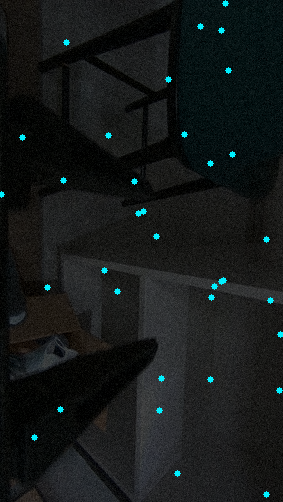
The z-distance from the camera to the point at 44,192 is 0.792 m.
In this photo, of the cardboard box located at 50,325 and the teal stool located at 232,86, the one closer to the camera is the teal stool.
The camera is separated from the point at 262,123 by 0.341 m.
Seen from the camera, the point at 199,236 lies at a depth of 1.528 m.
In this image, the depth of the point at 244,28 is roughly 0.328 m.
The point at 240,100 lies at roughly 0.346 m from the camera.
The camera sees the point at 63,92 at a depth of 0.721 m.
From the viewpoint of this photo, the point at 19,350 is 0.604 m away.
